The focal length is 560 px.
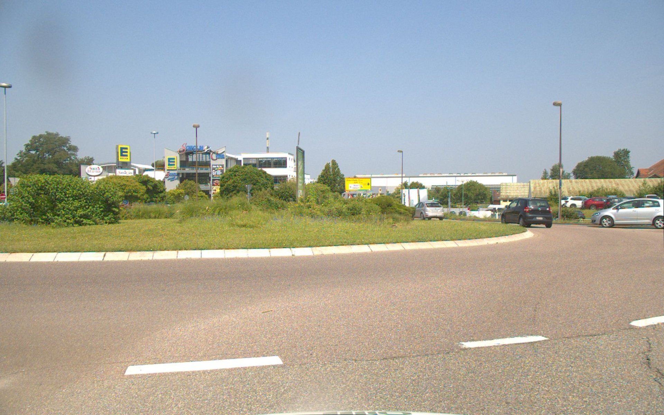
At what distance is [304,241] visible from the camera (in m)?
13.8

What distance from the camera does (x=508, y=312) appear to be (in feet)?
23.6

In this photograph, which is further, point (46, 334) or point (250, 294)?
point (250, 294)

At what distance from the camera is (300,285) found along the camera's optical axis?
8.99 meters

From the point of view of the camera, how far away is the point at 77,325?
652cm

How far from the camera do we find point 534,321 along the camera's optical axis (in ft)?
22.2

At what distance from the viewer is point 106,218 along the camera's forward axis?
20.5 m

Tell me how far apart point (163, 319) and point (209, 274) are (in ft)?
10.6

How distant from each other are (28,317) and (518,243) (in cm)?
1280

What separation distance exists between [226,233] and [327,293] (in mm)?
8126

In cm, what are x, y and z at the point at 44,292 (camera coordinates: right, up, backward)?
(-441, -127, -840)

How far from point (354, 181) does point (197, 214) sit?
30.7 m

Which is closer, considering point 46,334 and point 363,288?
point 46,334

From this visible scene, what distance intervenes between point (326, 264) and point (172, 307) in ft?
14.1

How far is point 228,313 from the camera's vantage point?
278 inches

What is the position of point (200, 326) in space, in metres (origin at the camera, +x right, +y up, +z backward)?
(-1.57, -1.34, -6.39)

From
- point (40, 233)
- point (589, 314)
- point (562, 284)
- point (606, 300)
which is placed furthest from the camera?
point (40, 233)

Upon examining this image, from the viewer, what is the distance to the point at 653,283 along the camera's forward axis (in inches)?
376

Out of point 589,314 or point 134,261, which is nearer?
point 589,314

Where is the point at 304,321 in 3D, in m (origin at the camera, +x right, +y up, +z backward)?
(-0.39, -1.35, -6.72)

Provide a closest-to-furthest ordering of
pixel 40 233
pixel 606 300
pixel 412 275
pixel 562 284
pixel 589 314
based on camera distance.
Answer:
pixel 589 314 → pixel 606 300 → pixel 562 284 → pixel 412 275 → pixel 40 233

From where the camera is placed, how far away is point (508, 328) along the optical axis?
6.41 meters

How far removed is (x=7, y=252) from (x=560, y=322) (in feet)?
37.2
